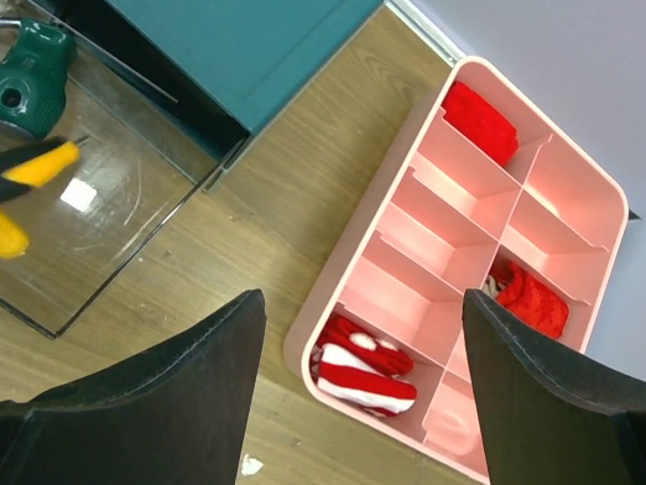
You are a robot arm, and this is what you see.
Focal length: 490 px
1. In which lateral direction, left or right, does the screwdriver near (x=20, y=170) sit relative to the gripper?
left
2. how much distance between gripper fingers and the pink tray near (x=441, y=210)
11in
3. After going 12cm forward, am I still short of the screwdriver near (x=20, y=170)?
no
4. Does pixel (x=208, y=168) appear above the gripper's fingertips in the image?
yes
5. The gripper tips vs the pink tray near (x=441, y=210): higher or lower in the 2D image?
lower
